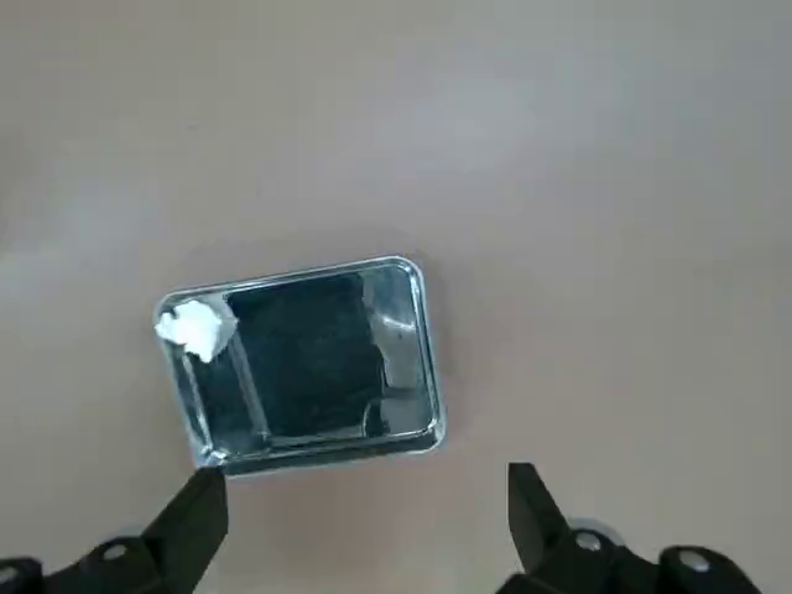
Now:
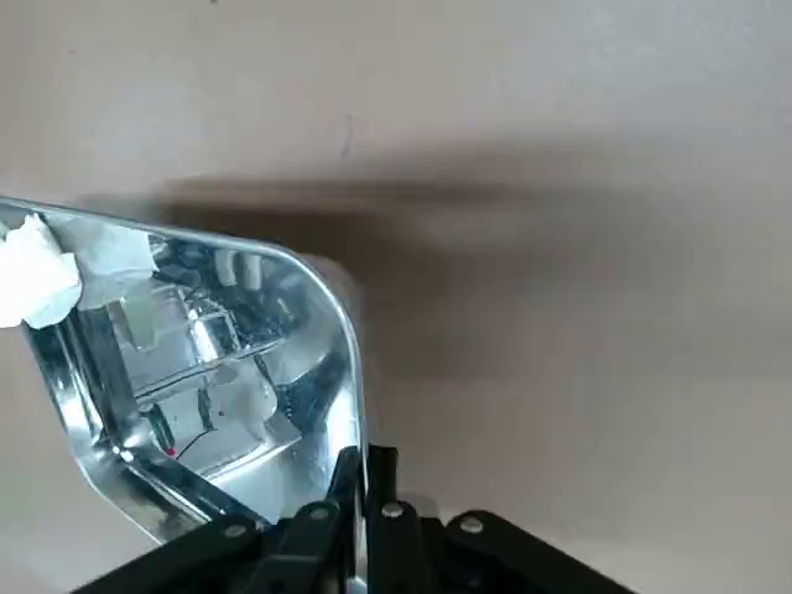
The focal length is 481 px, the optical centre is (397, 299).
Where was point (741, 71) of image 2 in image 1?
[428, 145]
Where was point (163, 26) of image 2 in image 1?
[130, 142]
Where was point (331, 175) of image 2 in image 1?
[241, 214]
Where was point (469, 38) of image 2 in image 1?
[307, 139]
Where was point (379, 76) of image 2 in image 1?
[263, 159]
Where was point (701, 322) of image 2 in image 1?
[445, 262]
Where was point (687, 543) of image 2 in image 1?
[474, 394]
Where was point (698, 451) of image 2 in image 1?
[464, 334]
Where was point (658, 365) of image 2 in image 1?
[432, 290]
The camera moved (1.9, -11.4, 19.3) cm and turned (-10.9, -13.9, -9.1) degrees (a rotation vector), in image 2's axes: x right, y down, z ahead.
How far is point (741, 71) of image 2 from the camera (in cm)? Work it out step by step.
Same point in image 1: (428, 145)
Lens distortion: small
Corrected for the turn = (428, 145) rotated by (10.9, 13.9, 9.1) degrees = (594, 42)
Disparity in x = 594 - 741 = -147 px
Pixels from centre = 594 - 397 = 197 px
Depth = (focal length * move right - pixels from centre * move ahead) / disparity = (481 * 1.9 - 197 * 19.3) / (-147) = (913.9 - 3802.1) / (-147) = -2888.2 / (-147) = 19.6 cm
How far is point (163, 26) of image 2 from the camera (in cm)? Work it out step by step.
Same point in image 1: (130, 142)
Lens distortion: small
Corrected for the turn = (130, 142) rotated by (10.9, 13.9, 9.1) degrees = (285, 21)
Disparity in x = 285 - 163 = 122 px
Pixels from centre = 285 - 397 = -112 px
Depth = (focal length * move right - pixels from centre * move ahead) / disparity = (481 * 1.9 - (-112) * 19.3) / 122 = (913.9 - (-2161.6)) / 122 = 3075.5 / 122 = 25.2 cm
